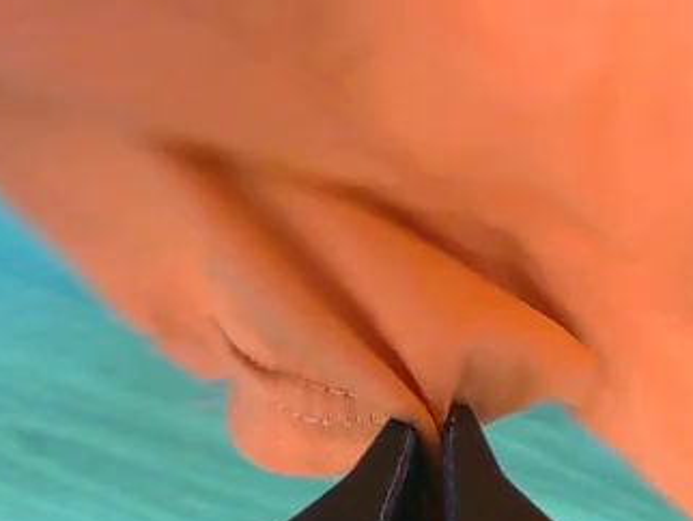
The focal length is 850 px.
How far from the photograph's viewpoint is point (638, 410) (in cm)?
17.5

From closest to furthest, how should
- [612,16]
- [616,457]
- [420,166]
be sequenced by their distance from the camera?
[612,16], [420,166], [616,457]

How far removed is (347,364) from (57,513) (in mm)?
162

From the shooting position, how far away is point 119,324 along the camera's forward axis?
222mm

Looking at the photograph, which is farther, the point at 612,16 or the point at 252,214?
the point at 252,214

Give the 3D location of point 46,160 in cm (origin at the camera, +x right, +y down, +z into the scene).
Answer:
(-6.1, -2.0, 18.5)

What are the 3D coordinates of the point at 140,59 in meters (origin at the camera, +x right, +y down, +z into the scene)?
(-0.037, -0.037, 0.164)

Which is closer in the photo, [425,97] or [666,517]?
[425,97]

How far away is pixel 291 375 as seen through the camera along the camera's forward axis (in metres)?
0.167

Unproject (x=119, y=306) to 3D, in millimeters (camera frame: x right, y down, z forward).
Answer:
(-52, 11, 204)

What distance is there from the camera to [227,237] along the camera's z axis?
0.561 ft

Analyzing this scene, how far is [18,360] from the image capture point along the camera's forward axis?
243 mm

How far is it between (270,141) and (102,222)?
4.7 cm

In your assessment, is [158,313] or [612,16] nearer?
[612,16]

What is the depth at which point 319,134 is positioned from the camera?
0.531 ft

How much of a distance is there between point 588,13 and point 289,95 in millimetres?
56

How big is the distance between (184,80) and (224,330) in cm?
5.2

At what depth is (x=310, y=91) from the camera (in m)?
0.159

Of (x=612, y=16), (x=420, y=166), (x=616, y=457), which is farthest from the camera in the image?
(x=616, y=457)

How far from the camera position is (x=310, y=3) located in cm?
15.3

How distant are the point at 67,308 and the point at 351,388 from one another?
0.102m

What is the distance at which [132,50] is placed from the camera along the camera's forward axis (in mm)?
164
